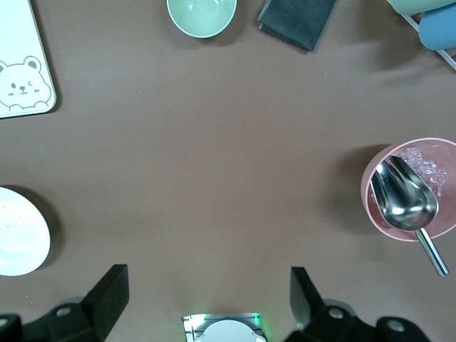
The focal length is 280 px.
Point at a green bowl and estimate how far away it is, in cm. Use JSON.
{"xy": [201, 16], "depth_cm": 51.8}
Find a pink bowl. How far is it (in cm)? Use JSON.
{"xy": [375, 209], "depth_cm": 56.6}
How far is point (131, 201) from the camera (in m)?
0.627
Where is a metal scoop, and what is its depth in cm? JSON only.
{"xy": [403, 199], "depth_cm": 52.8}
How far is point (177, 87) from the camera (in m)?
0.561
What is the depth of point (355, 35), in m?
0.523
